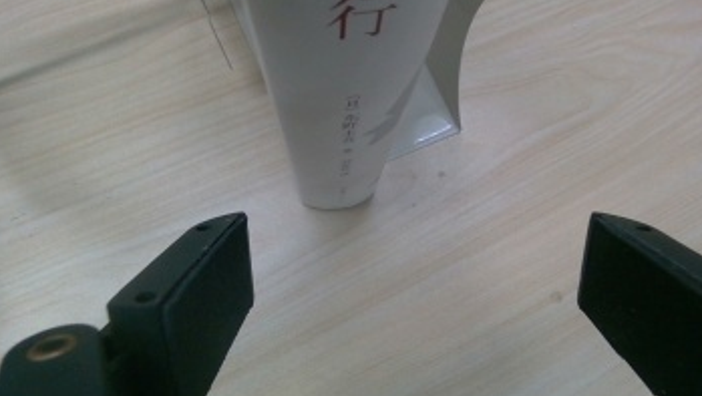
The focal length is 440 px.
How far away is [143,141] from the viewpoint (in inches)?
8.56

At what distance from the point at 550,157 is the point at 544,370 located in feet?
0.361

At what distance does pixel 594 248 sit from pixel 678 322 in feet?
0.077

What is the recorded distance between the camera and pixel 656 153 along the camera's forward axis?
0.238m

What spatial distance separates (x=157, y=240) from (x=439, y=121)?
15.2 centimetres

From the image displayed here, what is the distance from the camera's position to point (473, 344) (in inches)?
8.02

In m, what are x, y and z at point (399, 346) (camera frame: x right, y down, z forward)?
(0.023, 0.070, 0.201)

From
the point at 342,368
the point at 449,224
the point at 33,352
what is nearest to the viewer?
the point at 33,352

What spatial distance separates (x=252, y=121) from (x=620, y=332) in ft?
0.614

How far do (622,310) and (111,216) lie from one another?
8.15 inches

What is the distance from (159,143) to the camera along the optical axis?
21.8 cm

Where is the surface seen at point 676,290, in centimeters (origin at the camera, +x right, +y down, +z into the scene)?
(5.4, 1.5, 6.9)

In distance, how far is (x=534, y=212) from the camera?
22.3cm

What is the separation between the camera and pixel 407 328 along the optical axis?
204mm

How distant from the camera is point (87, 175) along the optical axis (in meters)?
0.211

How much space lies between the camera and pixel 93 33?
0.230 metres

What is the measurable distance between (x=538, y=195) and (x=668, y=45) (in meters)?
0.137

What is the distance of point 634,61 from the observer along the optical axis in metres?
0.253

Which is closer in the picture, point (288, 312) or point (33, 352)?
point (33, 352)

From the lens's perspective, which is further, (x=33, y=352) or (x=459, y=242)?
(x=459, y=242)

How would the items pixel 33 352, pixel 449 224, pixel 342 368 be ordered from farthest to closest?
pixel 449 224
pixel 342 368
pixel 33 352

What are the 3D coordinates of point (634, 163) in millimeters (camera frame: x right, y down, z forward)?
(158, -19, 235)

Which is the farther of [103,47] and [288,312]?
[103,47]
